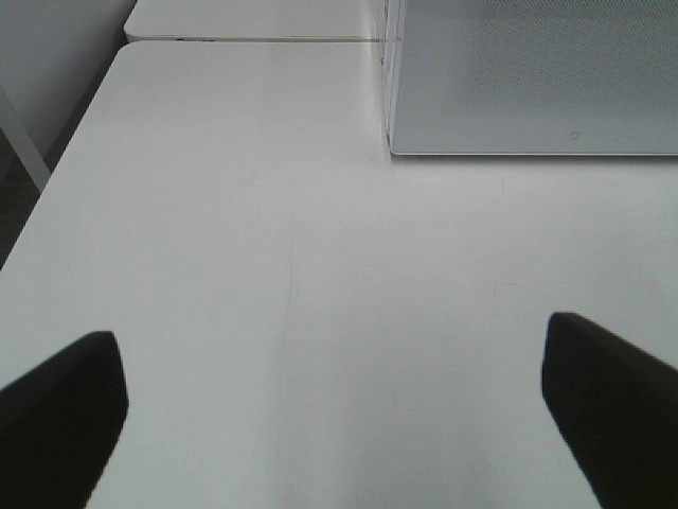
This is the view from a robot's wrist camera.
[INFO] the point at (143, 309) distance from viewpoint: 43.3 cm
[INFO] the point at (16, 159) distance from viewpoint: 60.9 cm
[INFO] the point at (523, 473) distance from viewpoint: 34.3 cm
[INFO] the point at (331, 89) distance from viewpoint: 63.2 cm
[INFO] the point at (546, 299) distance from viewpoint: 42.9 cm
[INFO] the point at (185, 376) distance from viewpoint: 39.2 cm
